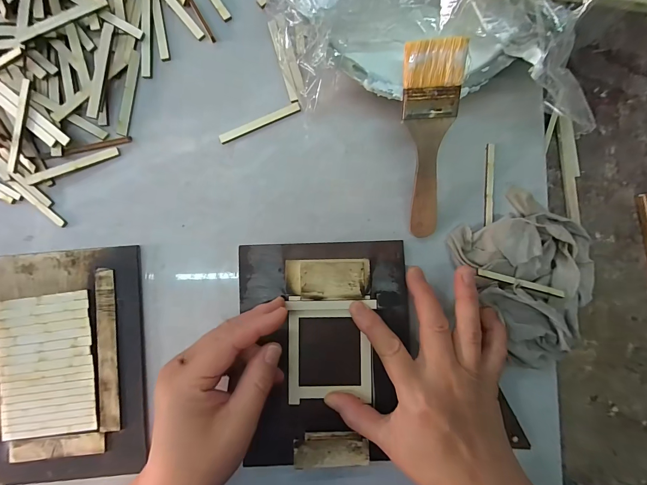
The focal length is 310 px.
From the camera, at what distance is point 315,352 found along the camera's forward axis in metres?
0.272

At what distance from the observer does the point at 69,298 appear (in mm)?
271

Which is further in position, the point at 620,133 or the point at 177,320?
the point at 620,133

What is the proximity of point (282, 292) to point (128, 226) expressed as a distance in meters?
0.156

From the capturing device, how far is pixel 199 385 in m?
0.191

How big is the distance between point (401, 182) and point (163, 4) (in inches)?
11.10

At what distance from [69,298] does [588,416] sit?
1.595 ft

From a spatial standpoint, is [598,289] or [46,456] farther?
[598,289]

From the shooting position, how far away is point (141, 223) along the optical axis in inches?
11.26

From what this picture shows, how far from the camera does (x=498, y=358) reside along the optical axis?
24.6cm

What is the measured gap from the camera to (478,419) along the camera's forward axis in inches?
8.69

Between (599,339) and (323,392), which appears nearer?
(323,392)

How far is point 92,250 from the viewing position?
0.908ft

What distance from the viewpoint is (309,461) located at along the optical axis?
26.0 cm

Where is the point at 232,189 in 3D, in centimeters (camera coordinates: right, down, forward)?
(-8.5, -4.9, 28.7)

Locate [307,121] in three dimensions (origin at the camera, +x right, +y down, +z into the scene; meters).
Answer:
(-0.015, -0.113, 0.289)

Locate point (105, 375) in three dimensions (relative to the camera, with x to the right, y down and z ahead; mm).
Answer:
(-189, 116, 268)

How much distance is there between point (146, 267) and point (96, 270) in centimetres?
4.1

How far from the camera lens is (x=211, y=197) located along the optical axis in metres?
0.286

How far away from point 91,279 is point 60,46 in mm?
214

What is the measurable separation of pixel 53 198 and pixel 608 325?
0.536 meters
